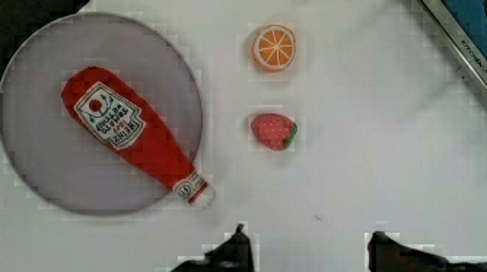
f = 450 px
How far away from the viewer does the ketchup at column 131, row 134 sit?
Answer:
48.8 centimetres
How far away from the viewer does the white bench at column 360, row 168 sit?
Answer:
55.2 centimetres
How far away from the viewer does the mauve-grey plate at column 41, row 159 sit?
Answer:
52.9 centimetres
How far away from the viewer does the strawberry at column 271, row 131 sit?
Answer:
53.0 centimetres
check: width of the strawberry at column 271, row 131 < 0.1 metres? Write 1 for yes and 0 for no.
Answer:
1
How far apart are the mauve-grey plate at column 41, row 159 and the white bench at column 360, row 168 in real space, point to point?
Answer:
38.5 centimetres
